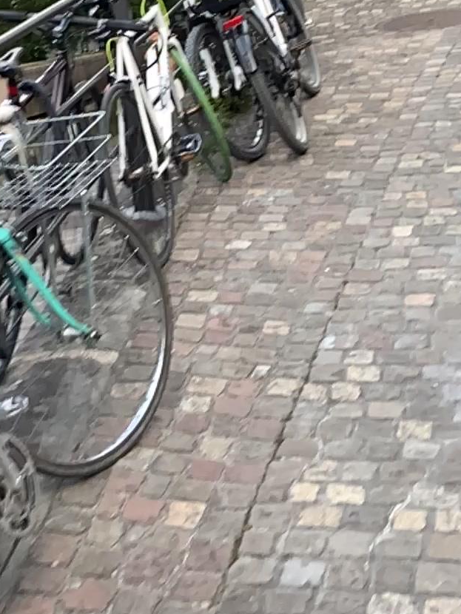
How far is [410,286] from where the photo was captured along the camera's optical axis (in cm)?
388

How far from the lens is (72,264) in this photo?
10.1ft

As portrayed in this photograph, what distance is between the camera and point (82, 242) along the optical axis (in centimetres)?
300

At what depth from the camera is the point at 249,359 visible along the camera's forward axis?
3.49 meters

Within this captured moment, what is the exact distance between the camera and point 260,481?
2867mm

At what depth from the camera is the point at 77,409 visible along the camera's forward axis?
3.19 m

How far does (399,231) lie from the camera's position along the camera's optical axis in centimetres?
435

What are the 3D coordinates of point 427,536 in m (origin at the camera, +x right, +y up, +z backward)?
(0.41, -0.48, -2.60)

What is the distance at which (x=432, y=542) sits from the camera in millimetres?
2578

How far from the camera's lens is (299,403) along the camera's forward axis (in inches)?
127
